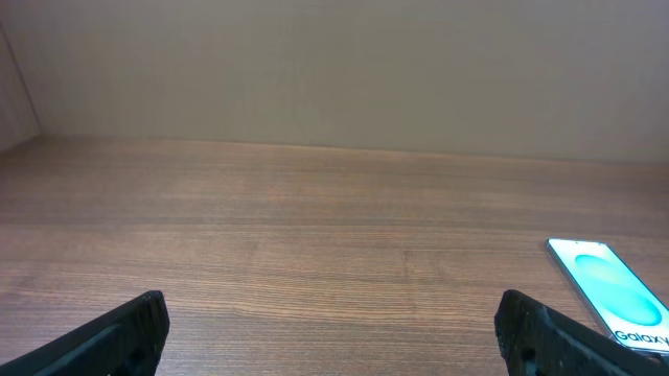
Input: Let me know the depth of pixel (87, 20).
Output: 53.9cm
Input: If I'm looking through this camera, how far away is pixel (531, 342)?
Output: 8.0cm
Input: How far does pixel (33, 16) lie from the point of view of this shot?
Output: 53.9cm
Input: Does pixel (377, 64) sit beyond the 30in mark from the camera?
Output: no
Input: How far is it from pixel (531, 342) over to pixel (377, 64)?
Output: 53.8cm
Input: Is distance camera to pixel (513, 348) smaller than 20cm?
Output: yes
